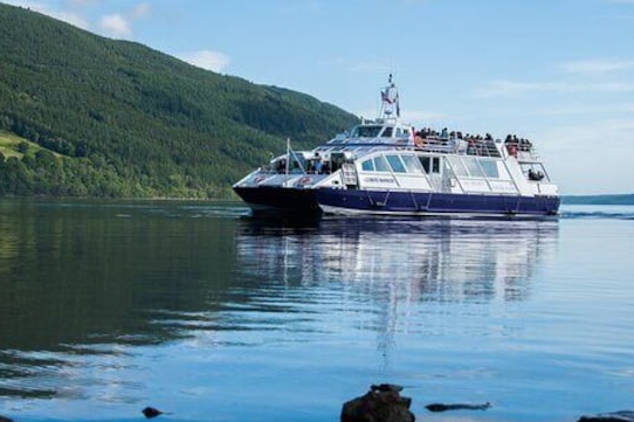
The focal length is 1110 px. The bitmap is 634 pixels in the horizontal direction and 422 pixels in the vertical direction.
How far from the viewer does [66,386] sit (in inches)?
706

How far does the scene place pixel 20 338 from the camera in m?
22.8

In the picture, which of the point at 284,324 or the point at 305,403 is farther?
the point at 284,324

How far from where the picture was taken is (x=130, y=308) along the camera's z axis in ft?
94.1

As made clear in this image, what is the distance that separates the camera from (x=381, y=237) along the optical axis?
66699mm

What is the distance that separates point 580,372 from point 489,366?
5.52ft

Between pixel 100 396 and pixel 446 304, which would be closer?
pixel 100 396

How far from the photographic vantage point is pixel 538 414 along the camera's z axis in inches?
665

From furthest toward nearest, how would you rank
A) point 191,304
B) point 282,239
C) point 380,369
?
1. point 282,239
2. point 191,304
3. point 380,369

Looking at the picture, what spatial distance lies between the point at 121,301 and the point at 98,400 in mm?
13250

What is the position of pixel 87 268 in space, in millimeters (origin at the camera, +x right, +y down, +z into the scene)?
(-8246, 2057, 40021)

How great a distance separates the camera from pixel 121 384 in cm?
1826

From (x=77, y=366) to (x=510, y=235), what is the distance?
59.6 metres

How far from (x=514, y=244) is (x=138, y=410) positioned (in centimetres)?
4977

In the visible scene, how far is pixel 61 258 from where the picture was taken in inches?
1746

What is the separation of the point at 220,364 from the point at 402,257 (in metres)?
29.8

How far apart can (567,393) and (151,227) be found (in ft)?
201

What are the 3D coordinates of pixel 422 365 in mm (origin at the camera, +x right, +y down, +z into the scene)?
(1995, 2911, 21029)

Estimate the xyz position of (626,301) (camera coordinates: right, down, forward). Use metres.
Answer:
(9.47, 2.76, 34.10)

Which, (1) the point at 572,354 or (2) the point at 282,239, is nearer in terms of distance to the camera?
(1) the point at 572,354

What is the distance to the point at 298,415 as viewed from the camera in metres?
16.4

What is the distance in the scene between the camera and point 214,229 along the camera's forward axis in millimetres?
74479

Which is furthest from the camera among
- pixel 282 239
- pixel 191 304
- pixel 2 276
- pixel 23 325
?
pixel 282 239
